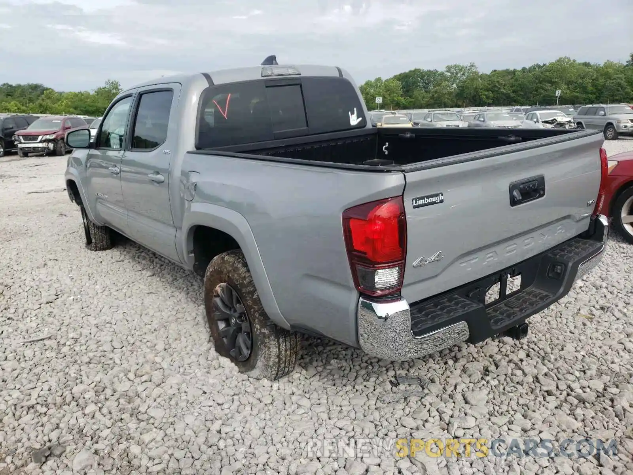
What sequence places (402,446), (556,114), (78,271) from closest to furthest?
(402,446)
(78,271)
(556,114)

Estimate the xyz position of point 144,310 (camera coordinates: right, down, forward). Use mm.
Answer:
(-1550, 658, 4516)

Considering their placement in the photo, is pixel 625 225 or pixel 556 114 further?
pixel 556 114

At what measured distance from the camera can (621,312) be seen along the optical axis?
407 centimetres

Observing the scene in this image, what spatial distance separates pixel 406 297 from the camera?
93.8 inches

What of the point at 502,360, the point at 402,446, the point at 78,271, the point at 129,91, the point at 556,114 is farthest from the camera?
the point at 556,114

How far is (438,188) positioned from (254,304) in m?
1.34

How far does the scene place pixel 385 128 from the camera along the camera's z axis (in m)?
4.78

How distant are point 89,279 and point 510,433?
14.4 feet

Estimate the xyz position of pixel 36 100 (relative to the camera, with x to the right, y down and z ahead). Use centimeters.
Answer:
(-3103, -1515, 5553)

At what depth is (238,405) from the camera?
3098 mm

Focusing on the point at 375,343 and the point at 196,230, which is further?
the point at 196,230

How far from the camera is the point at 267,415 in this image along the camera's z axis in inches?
118

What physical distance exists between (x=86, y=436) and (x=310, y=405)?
131cm

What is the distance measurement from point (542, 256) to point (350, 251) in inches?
56.6

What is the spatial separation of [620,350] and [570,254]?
96 cm

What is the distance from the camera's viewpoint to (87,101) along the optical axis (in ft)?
173

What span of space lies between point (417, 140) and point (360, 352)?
78.4 inches

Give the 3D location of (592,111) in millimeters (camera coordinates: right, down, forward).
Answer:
(12000, -5497, 21781)

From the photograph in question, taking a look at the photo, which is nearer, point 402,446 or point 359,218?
point 359,218

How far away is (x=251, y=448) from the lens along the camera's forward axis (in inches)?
108

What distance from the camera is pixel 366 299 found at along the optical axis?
7.72 ft

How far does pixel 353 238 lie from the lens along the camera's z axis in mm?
2301
